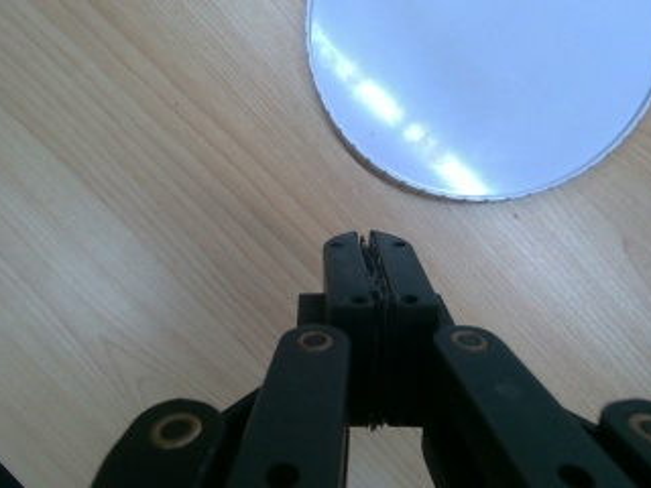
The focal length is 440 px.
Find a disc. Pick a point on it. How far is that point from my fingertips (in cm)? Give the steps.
Where the fingertips would meet: pixel (361, 269), depth ≈ 11.2 cm
Disc: pixel (485, 94), depth ≈ 21.1 cm
Forward = object depth - fingertip depth = 21.1 - 11.2 = 9.9 cm
Right of the fingertips ≈ 6.7 cm
Down from the fingertips ≈ -7.8 cm
Total distance = sqrt(forward^2 + right^2 + down^2) = sqrt(9.9^2 + 6.7^2 + (-7.8)^2) = 14.3 cm
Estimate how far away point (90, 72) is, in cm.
23.7
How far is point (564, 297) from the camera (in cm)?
22.2
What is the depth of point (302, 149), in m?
0.230
